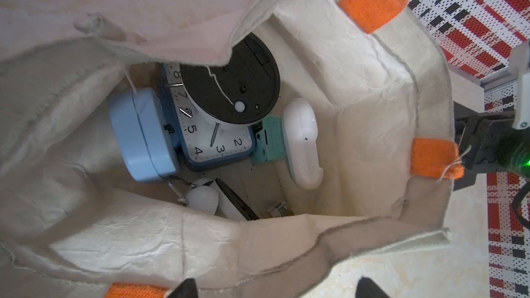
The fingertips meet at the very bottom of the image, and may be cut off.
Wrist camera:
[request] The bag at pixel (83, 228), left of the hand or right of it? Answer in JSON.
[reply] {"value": "left"}
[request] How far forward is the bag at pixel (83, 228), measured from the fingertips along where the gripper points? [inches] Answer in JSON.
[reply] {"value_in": 2.4}
